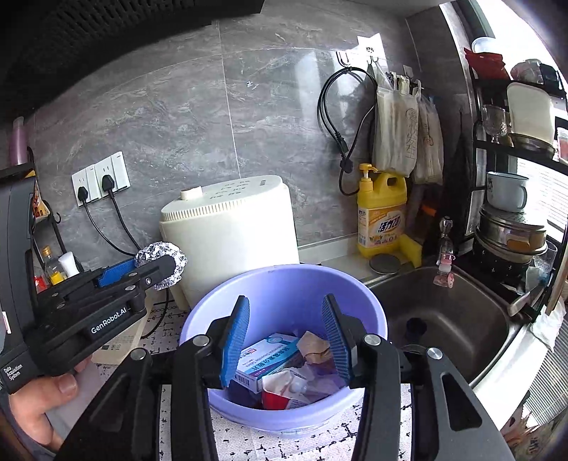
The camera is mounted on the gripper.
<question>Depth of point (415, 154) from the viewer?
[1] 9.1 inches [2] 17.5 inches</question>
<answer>2</answer>
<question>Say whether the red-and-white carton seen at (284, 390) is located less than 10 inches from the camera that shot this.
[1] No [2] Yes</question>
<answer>2</answer>
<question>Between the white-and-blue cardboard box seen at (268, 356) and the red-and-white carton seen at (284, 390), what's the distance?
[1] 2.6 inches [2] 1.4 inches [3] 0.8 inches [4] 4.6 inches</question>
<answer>1</answer>
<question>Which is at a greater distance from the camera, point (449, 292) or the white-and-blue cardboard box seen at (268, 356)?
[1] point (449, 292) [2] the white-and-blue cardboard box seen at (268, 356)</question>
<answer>1</answer>
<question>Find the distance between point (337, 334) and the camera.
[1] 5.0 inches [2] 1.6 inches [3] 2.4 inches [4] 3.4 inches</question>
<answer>4</answer>
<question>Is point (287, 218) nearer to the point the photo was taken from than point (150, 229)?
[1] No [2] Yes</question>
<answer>2</answer>
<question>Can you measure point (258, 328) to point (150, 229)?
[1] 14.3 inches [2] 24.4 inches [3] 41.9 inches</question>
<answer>1</answer>
